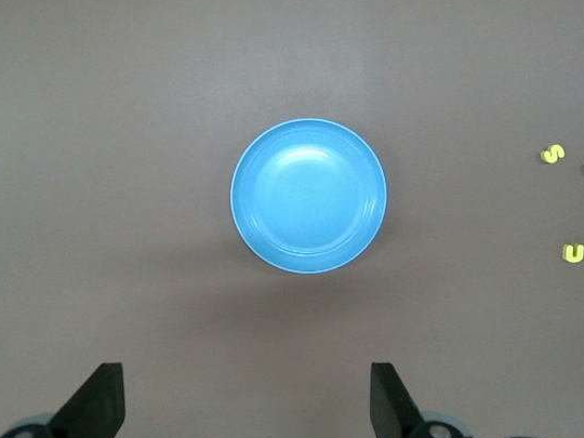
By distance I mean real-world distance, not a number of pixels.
(1) Measure point column 363, row 36 to point column 344, row 346, straight line. Answer in a sentence.
Solution: It comes to 41.1 cm.
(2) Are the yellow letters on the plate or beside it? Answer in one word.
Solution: Beside
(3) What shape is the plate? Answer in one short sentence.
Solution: The plate is round.
(4) Compute the depth of the blue plate @ column 309, row 197 in camera coordinates. Answer in a sentence.
Solution: The camera is 54.9 cm from the blue plate @ column 309, row 197.
(5) Which is closer to the camera if you compare point column 91, row 381 and point column 344, row 346? Answer in a sentence.
Solution: It looks like point column 91, row 381 is nearer.
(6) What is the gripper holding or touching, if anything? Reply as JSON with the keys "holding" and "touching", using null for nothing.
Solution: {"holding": null, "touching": null}
(7) What's the depth of point column 363, row 36 in this frame? Tell me briefly.
Solution: About 52.3 cm from the camera.
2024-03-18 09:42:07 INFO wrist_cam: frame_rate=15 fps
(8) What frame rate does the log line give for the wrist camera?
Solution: 15 fps
